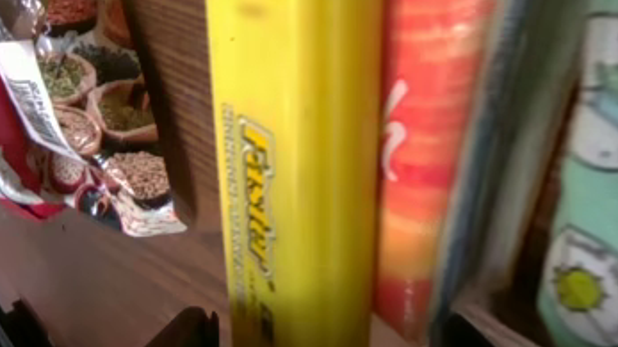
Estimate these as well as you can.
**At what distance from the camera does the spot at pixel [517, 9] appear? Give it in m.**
0.053

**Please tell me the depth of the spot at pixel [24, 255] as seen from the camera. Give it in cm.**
37.4

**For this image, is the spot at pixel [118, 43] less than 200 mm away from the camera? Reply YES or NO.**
YES.

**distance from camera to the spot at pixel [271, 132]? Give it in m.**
0.064

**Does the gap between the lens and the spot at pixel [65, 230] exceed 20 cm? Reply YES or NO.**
YES.

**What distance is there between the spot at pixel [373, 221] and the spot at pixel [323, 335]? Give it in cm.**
1.6

